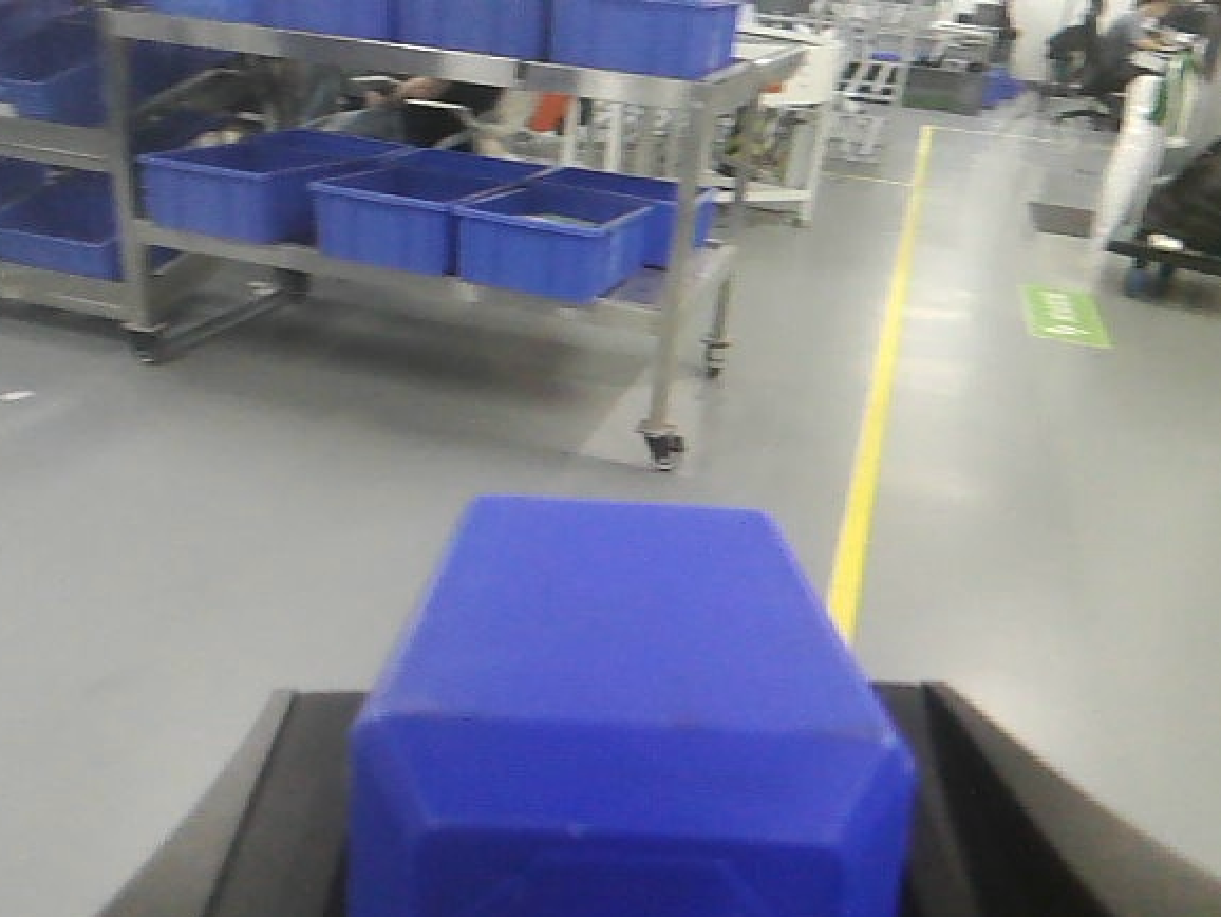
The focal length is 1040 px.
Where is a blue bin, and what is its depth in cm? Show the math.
Pixel: (641, 36)
Endpoints: (552, 39), (731, 39)
Apparent size = 731 - 552 = 179 px
Real size ≈ 39.5 cm
Depth = focal length × real size / apparent size = 1040 × 39.5 / 179 = 229.5 cm
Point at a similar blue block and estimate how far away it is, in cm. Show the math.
Pixel: (636, 780)
Endpoints: (353, 756), (909, 756)
Apparent size = 909 - 353 = 556 px
Real size ≈ 4.0 cm
Depth = focal length × real size / apparent size = 1040 × 4.0 / 556 = 7.5 cm
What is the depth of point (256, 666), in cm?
174.5
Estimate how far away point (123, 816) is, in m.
1.43
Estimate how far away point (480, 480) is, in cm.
237.5
